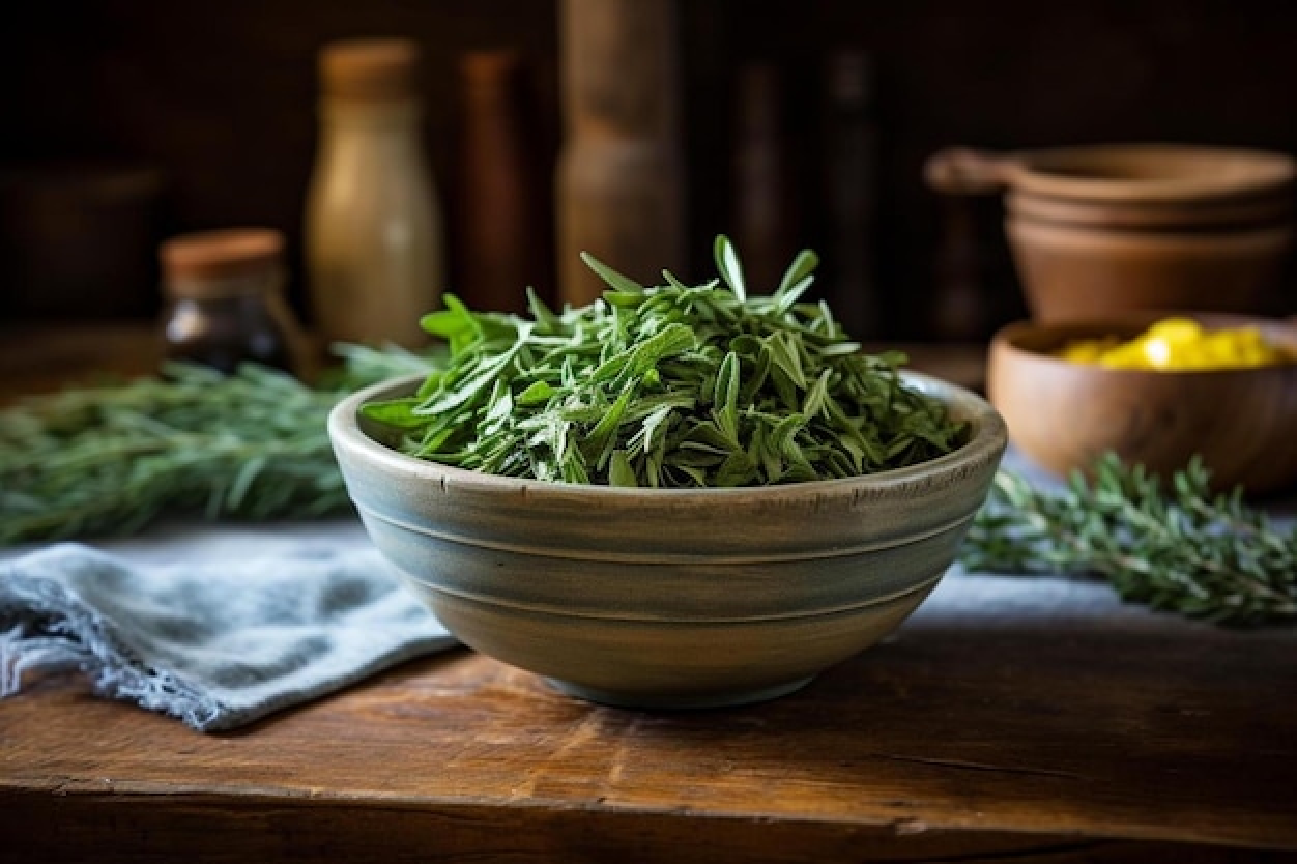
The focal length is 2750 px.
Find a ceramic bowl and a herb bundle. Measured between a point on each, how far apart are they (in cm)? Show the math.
Ceramic bowl: at (666, 560), depth: about 70.4 cm
Herb bundle: at (666, 390), depth: about 73.5 cm
Difference across the image: about 4.4 cm
Depth difference = 73.5 - 70.4 = 3.1 cm
Distance = sqrt(difference across the image^2 + depth difference^2) = sqrt(4.4^2 + 3.1^2) = 5.4 cm
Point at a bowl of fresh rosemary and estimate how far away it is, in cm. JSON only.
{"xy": [666, 487], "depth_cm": 71.6}
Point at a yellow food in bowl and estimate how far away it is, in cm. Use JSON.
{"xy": [1182, 349], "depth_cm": 93.8}
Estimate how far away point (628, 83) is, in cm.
115.2
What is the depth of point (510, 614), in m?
0.725
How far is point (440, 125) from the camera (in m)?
1.424
